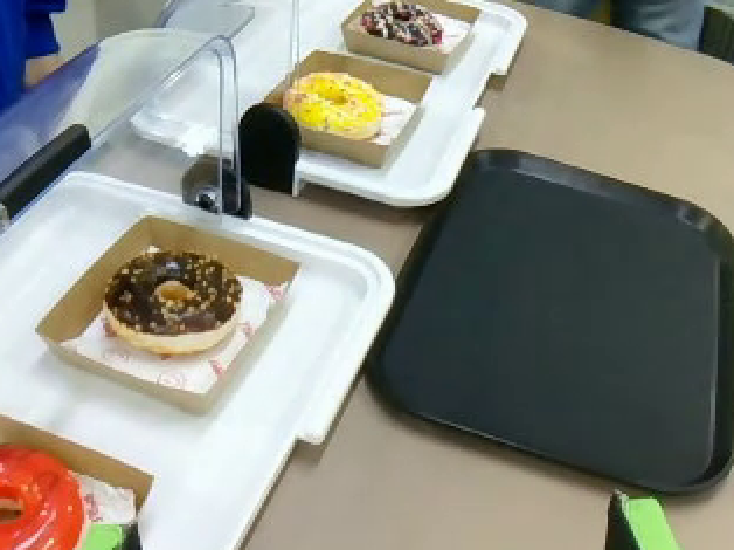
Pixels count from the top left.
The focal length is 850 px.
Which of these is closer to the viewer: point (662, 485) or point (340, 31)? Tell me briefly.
The closer one is point (662, 485).
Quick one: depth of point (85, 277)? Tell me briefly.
Looks like 56.0 centimeters.
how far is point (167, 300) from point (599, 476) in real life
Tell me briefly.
Around 30.9 centimeters.
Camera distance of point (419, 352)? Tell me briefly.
59.3 centimeters from the camera.
